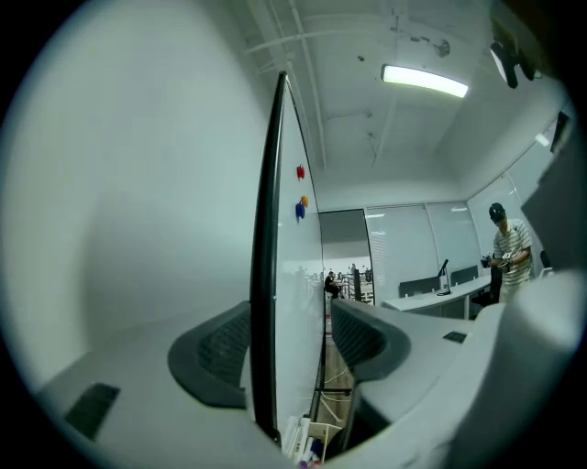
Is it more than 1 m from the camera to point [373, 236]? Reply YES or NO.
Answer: YES
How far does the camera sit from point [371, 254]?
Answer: 2.03 m
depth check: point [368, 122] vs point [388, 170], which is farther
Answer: point [388, 170]
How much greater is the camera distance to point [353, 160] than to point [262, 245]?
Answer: 2.38 m
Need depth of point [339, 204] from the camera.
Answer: 2.37 m
